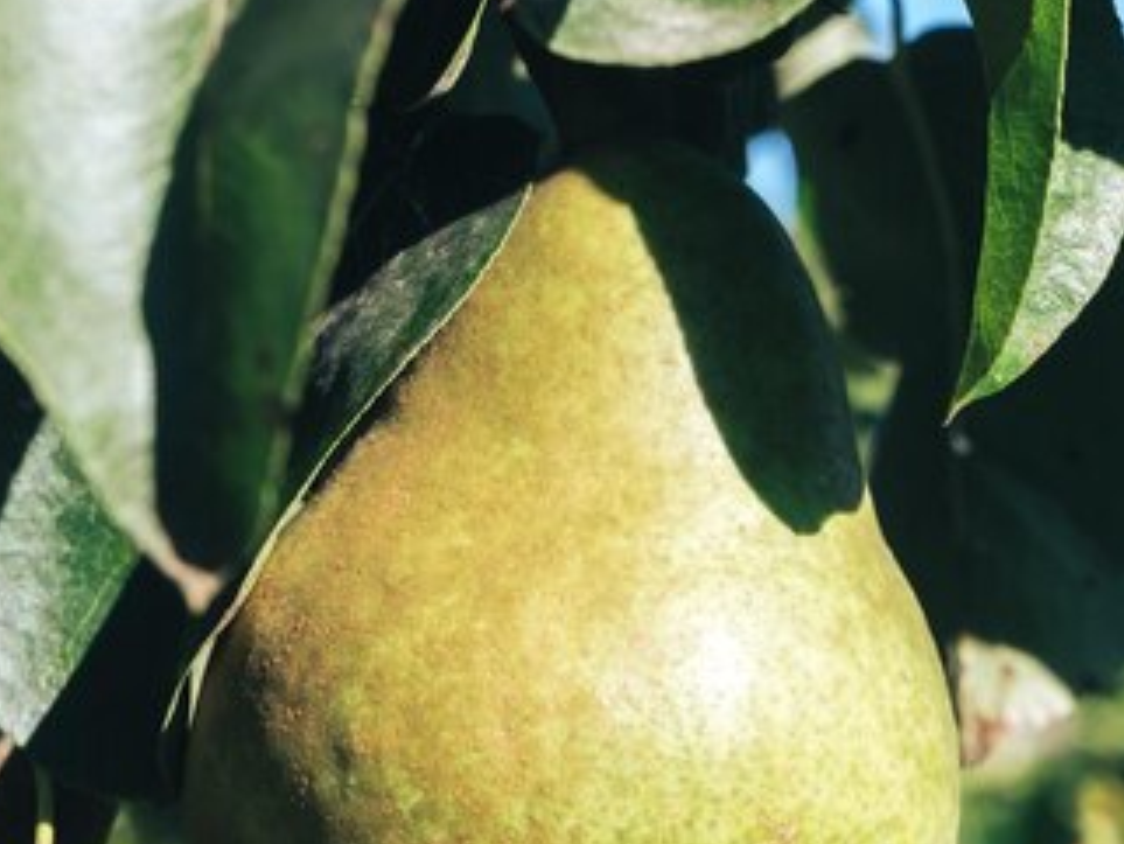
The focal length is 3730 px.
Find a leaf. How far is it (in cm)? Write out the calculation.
Position in the image: (369, 369)
Edge pixels: (173, 761), (523, 187)
Span in the image = sqrt((523 - 173)**2 + (761 - 187)**2) = 672 px
True span ~ 6.4 cm
Distance = focal length * true span / span in the image = 3730 * 6.4 / 672 = 35.5 cm
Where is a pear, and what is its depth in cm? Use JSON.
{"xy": [593, 674], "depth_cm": 35.7}
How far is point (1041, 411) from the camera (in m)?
0.452
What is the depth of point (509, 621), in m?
0.359
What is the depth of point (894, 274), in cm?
45.1
